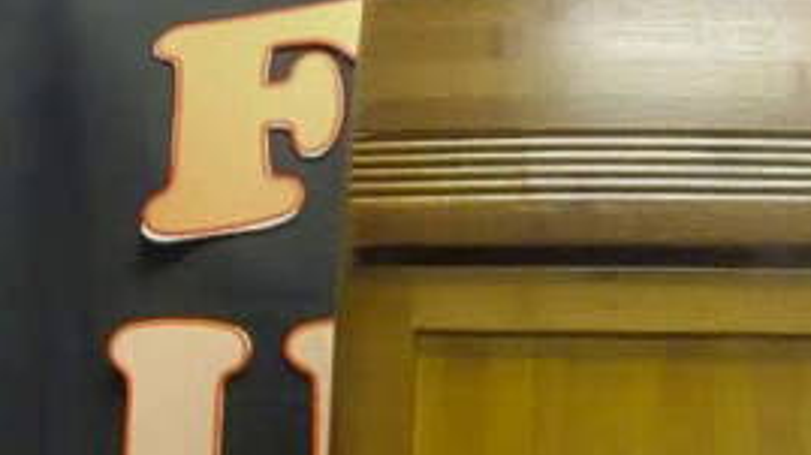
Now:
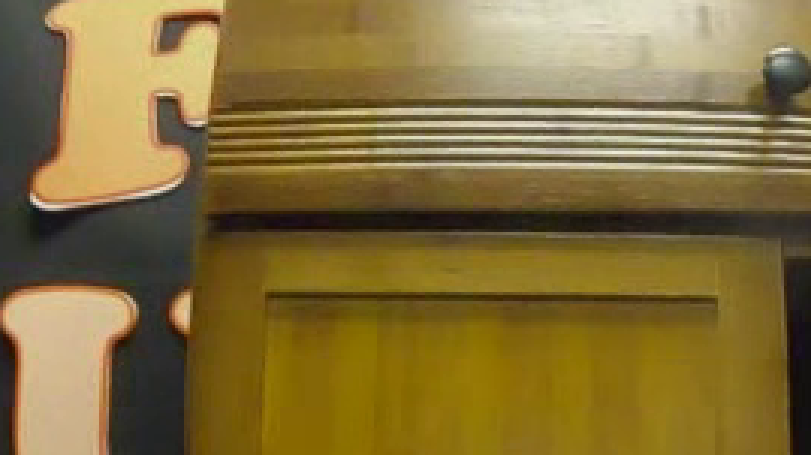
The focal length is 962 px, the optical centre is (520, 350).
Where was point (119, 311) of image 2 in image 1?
[233, 346]
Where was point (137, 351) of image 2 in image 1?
[250, 386]
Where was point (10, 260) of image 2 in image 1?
[120, 292]
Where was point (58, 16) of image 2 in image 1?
[166, 45]
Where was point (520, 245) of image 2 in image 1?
[681, 279]
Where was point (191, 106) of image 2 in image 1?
[307, 137]
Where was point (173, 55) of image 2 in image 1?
[285, 85]
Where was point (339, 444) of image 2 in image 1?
out of view
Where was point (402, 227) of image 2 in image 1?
[558, 260]
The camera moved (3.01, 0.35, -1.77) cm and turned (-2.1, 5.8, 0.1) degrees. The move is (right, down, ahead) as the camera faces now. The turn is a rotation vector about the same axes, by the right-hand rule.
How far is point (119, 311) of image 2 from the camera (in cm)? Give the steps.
Match in image 1: (233, 346)
Lens distortion: too large to triangulate
Estimated depth ≈ 92.5 cm
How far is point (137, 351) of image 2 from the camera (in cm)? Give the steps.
Match in image 1: (250, 386)
Lens distortion: too large to triangulate
Estimated depth ≈ 91.9 cm
